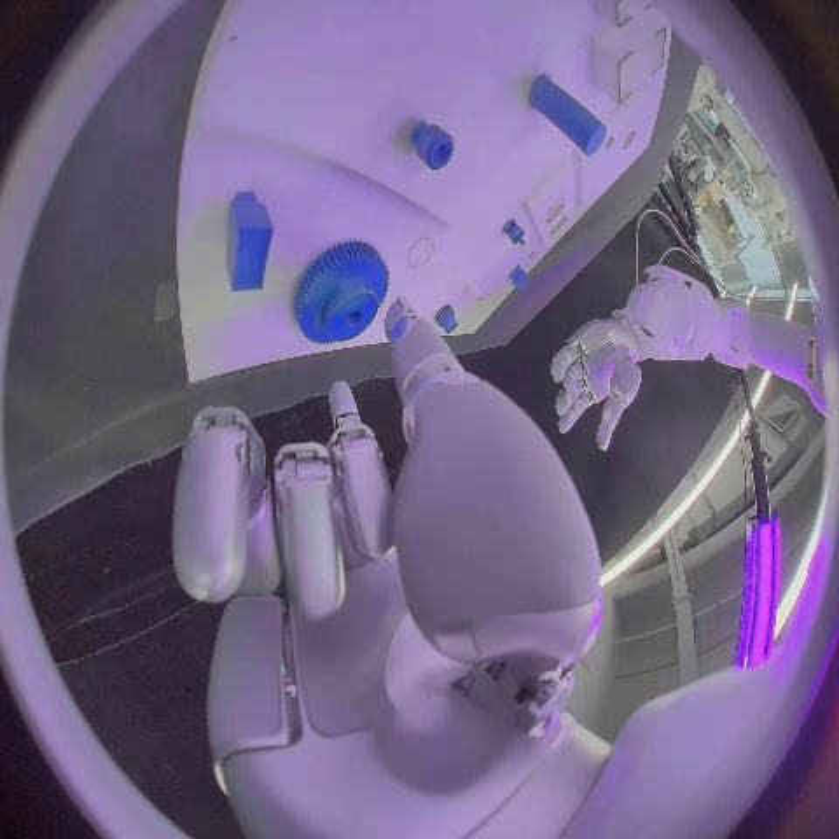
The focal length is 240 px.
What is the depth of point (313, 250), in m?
0.104
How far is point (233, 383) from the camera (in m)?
0.140
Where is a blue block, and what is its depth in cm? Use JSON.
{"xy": [250, 242], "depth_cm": 5.8}
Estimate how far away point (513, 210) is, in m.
0.168
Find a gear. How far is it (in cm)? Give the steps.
Location: (341, 289)
Opposite edges: (303, 332), (378, 256)
Apparent size = √((378 − 303)² + (332 − 256)²) = 107 px
Real size ≈ 5.7 cm
Depth = focal length × real size ÷ apparent size = 240 × 5.7 ÷ 107 = 12.8 cm
